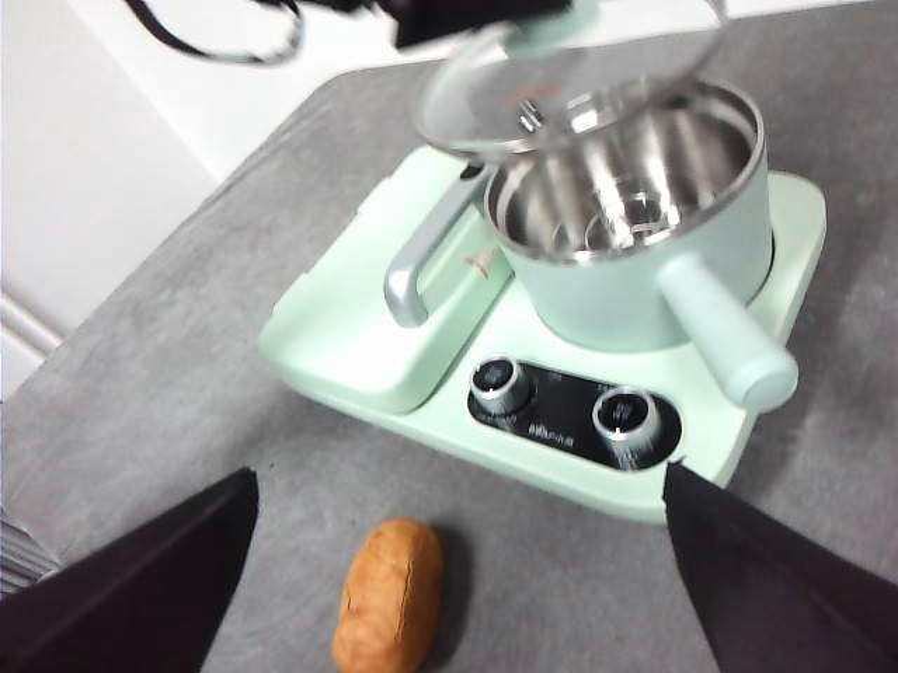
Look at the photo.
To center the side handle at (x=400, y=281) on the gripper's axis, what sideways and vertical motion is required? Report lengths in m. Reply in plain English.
The in-plane displacement from the gripper axis to the side handle at (x=400, y=281) amounts to 0.039 m to the left and 0.043 m down.
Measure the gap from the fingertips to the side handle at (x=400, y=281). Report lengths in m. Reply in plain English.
Roughly 0.295 m.
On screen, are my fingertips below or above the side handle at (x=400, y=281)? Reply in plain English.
In the camera image, the fingertips are below the side handle at (x=400, y=281).
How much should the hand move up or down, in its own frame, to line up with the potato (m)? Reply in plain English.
About 0.200 m down.
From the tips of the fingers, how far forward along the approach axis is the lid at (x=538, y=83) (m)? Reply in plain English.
I'd say 0.264 m.
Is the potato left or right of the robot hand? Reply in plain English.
Easy: left.
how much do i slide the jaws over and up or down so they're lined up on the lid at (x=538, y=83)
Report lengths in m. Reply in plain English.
About 0.042 m to the right and 0.075 m up.
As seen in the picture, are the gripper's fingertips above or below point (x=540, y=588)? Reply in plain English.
In the picture, the gripper's fingertips are above point (x=540, y=588).
